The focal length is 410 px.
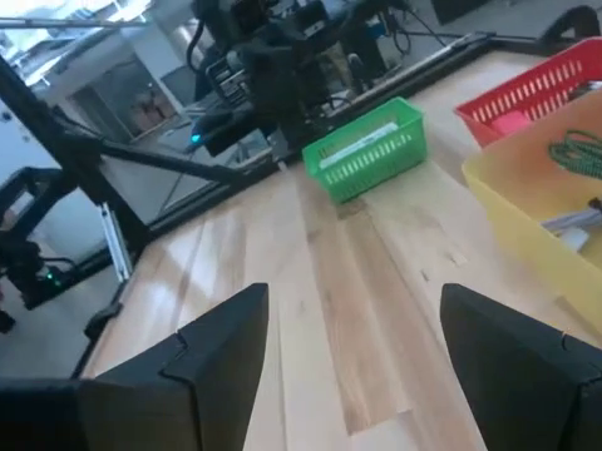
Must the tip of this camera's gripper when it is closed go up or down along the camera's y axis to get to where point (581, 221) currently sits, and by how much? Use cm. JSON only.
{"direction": "up", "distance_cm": 2.2}

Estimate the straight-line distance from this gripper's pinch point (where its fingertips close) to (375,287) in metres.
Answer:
0.25

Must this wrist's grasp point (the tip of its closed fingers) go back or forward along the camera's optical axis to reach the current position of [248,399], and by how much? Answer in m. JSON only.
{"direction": "back", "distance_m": 0.021}

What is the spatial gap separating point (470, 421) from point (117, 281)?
63.6 cm

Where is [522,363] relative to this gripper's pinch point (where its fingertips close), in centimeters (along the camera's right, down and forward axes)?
(2.4, 0.5, -3.9)

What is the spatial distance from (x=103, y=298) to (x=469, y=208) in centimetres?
58.6

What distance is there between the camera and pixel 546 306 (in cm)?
25.2

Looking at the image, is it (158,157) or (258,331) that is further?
(158,157)

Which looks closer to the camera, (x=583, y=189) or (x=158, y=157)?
(x=583, y=189)

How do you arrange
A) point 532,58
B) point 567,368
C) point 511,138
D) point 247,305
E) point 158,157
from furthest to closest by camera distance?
point 158,157 → point 532,58 → point 511,138 → point 247,305 → point 567,368

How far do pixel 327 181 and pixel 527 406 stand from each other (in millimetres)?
430

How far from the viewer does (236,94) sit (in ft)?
1.76

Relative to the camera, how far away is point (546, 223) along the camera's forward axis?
0.897ft

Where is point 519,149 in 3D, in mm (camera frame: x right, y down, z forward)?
(170, -59, 309)

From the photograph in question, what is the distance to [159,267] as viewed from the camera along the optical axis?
66.5cm

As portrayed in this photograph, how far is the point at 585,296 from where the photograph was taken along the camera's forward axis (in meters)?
0.21

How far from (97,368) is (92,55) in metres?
3.91

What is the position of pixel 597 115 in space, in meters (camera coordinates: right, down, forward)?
(0.229, -0.085, 0.302)

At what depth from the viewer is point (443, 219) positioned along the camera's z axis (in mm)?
379

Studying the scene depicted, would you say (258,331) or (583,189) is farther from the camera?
(583,189)

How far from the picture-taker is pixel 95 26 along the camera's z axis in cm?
355.9

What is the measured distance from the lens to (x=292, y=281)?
43.0 cm

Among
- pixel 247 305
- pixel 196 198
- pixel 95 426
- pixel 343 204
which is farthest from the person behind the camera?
pixel 196 198

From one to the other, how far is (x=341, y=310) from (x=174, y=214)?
1.767 ft

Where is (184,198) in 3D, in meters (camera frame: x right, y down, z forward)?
(-0.236, -0.055, 0.843)

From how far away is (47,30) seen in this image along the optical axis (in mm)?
3531

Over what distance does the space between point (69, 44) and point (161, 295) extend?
390.4 centimetres
